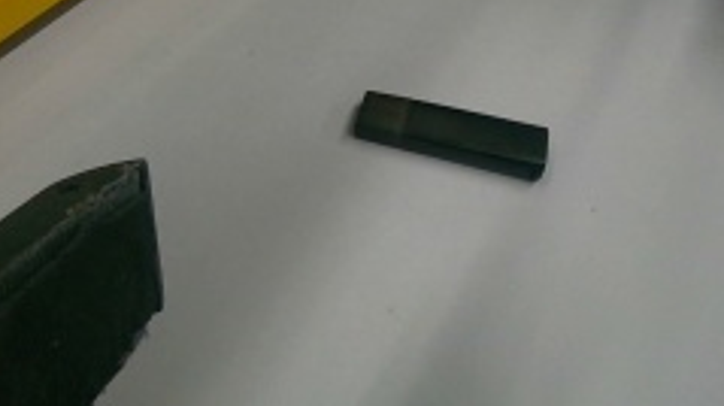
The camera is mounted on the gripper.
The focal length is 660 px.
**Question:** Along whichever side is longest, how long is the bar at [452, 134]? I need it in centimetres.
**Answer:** 6.2

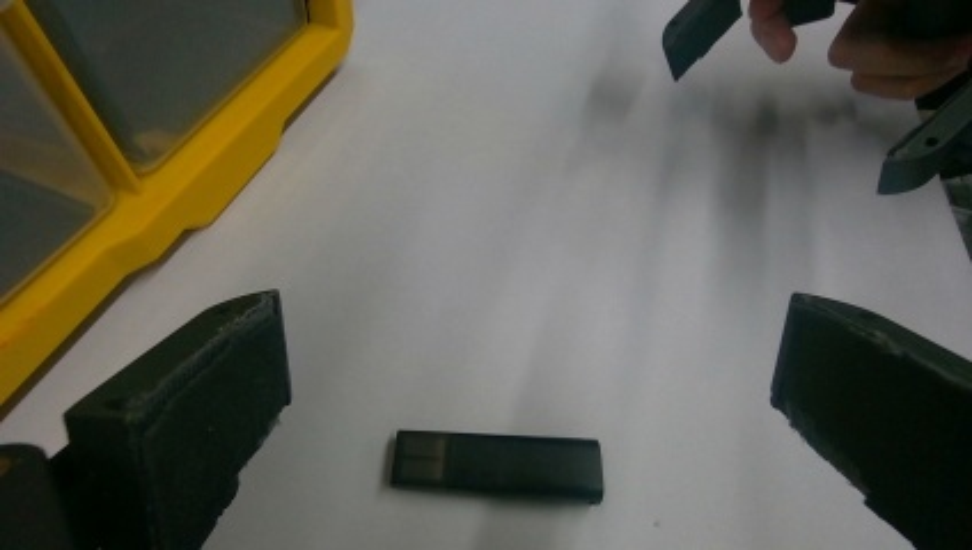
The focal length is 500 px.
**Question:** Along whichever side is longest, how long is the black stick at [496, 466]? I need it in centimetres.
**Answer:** 6.0

